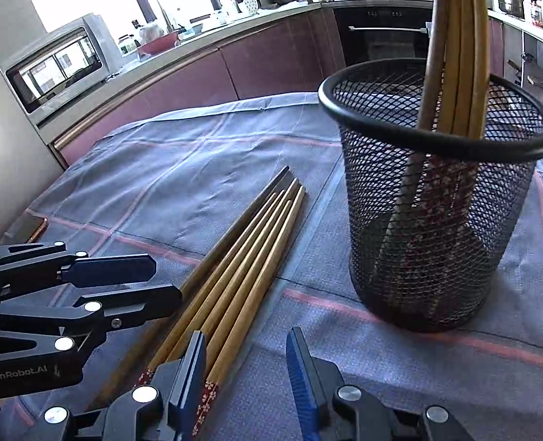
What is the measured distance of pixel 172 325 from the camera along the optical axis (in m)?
0.15

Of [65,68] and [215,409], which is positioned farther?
[65,68]

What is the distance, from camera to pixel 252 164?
0.26m

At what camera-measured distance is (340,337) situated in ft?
0.42

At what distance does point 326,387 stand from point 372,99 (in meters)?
0.12

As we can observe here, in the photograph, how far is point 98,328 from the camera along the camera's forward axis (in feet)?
0.34

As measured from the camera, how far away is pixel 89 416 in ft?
0.20

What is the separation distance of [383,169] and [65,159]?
0.70m

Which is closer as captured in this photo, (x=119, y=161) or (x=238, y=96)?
(x=119, y=161)

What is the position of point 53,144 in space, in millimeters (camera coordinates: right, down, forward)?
(-487, -198, 535)

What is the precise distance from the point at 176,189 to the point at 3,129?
0.43 m

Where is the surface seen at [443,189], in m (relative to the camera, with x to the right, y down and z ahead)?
(0.049, -0.010, 0.074)

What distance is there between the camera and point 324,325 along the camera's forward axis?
134mm

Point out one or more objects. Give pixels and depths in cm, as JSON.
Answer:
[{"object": "cup", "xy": [432, 229], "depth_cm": 8.6}]

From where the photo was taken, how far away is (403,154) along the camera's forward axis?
0.249 ft

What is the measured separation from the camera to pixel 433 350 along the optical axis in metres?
0.11

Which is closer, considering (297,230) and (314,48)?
(297,230)

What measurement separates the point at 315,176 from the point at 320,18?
220.9cm
